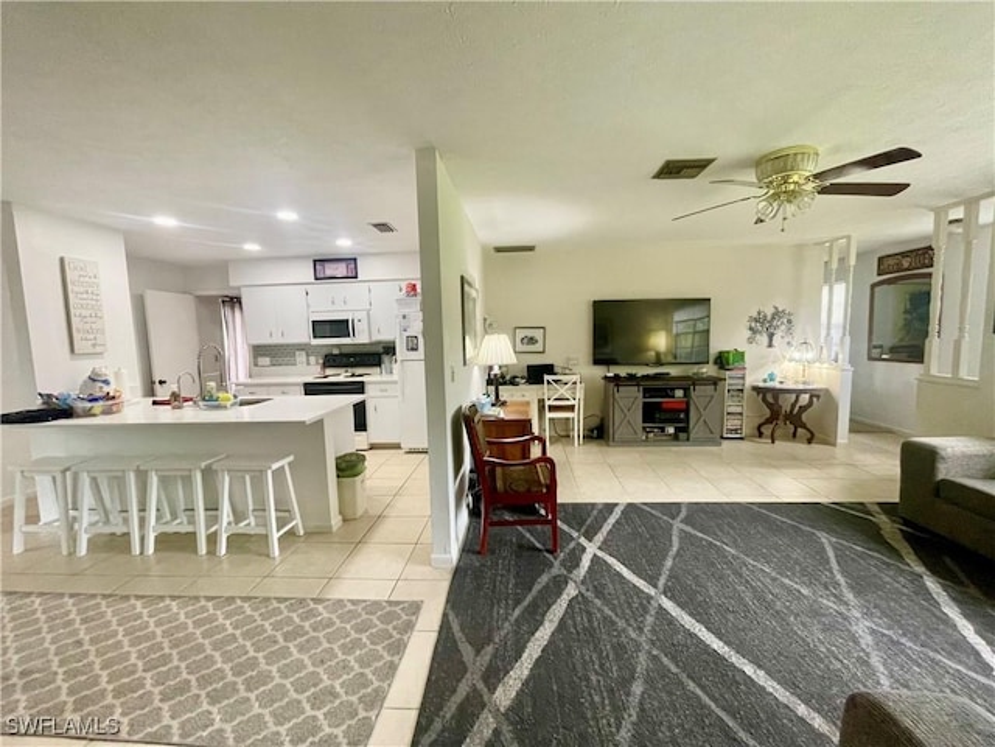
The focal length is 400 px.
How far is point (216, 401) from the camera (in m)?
3.100
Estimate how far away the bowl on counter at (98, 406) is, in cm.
296.1
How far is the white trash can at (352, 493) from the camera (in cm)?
314.8
